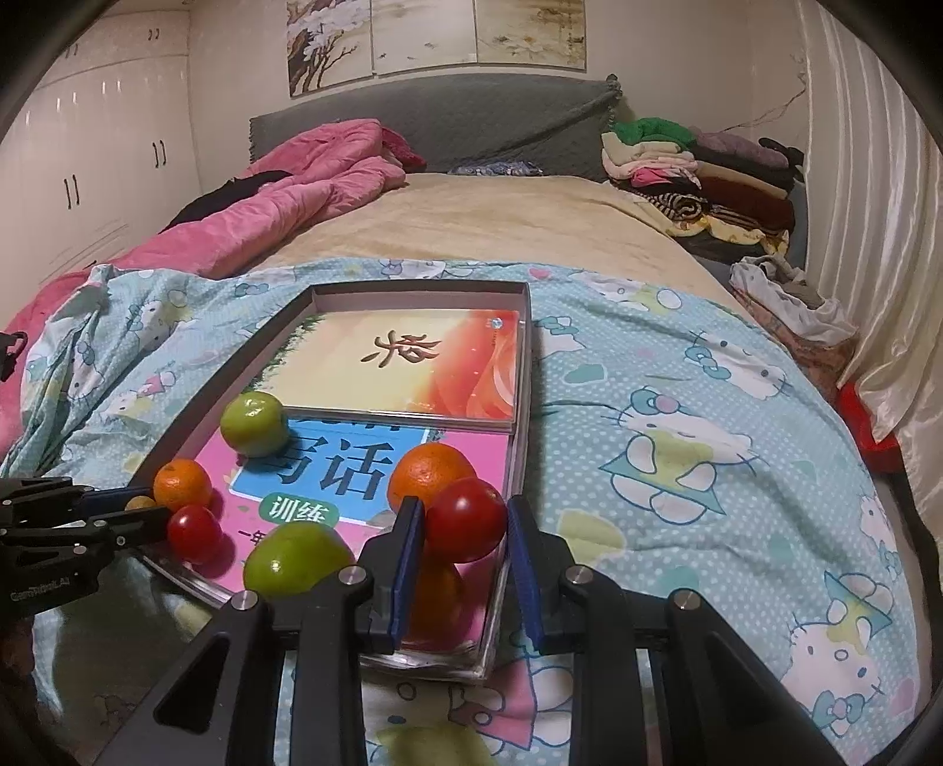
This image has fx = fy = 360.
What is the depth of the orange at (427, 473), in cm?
15.5
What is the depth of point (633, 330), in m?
0.299
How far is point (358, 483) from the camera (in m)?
0.187
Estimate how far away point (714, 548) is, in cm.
14.1
